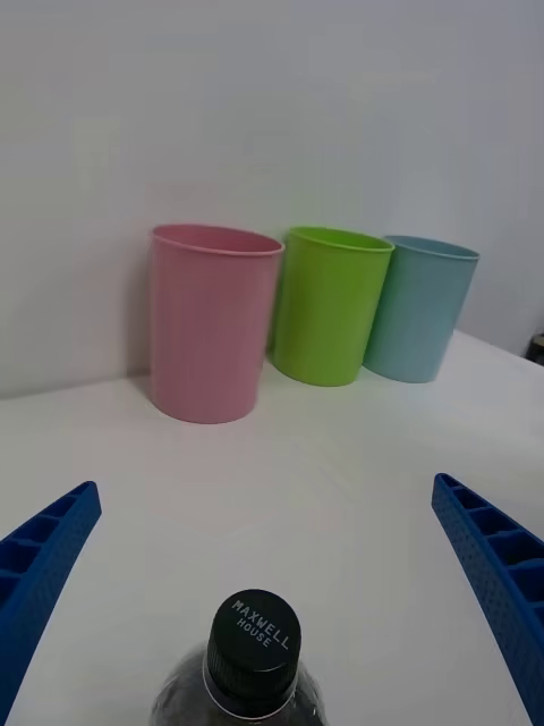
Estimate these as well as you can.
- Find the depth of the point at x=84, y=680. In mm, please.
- 283mm
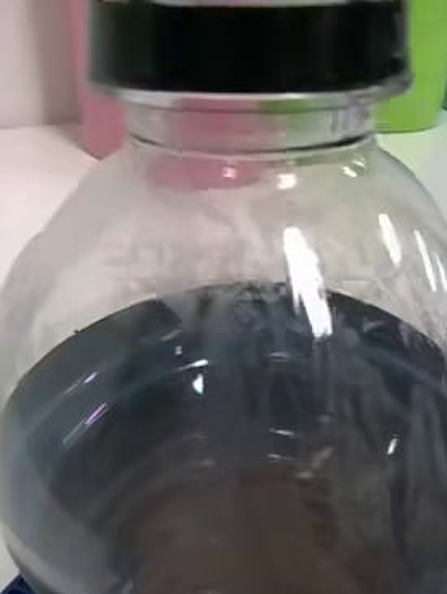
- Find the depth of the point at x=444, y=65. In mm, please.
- 597mm
